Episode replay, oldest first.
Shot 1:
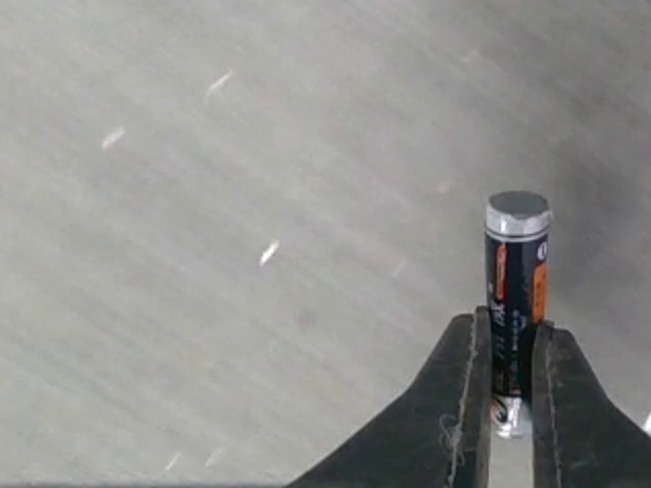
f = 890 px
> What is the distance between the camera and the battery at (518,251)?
129 mm
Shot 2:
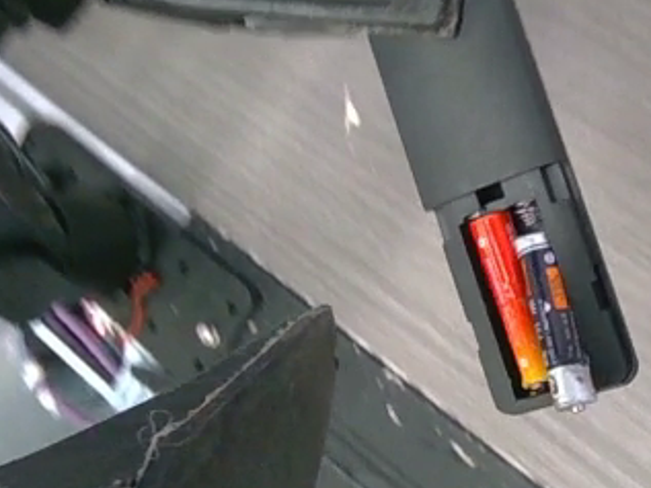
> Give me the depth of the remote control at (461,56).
212 mm
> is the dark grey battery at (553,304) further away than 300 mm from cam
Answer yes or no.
No
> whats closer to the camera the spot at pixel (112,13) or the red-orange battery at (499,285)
The red-orange battery at (499,285)
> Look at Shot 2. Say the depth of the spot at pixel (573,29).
422 mm
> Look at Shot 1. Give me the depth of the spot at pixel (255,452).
193 mm
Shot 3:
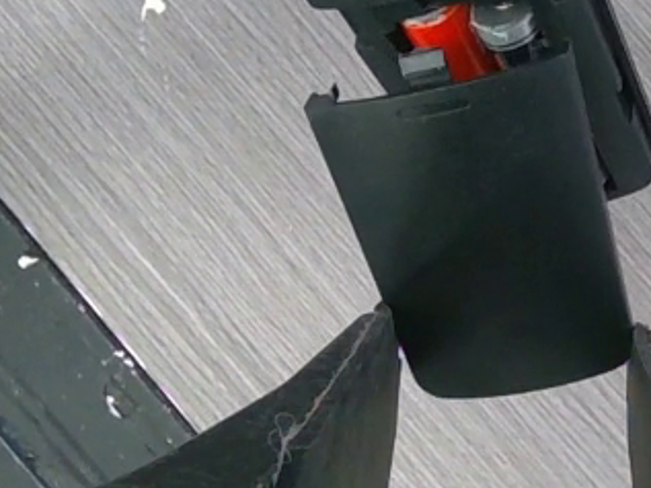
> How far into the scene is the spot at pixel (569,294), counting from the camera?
137 mm
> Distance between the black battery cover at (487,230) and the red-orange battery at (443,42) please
29 mm
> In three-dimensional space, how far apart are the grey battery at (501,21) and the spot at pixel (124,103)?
270 mm
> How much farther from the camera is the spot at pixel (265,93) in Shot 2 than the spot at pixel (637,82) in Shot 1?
377 mm
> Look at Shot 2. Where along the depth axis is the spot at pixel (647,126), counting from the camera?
402 mm
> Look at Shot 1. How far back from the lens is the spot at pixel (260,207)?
171 mm
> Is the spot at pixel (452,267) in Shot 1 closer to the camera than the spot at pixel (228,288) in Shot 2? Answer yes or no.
Yes
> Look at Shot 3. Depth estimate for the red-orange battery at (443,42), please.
129 mm
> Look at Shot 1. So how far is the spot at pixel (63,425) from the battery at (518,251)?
117 mm
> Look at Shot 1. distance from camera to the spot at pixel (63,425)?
204 mm
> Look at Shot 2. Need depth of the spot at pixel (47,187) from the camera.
516 mm
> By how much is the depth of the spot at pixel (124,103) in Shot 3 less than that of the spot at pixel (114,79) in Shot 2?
204 mm
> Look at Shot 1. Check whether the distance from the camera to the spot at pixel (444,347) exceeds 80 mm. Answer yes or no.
Yes
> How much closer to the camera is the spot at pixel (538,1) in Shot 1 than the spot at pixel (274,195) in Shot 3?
218 mm
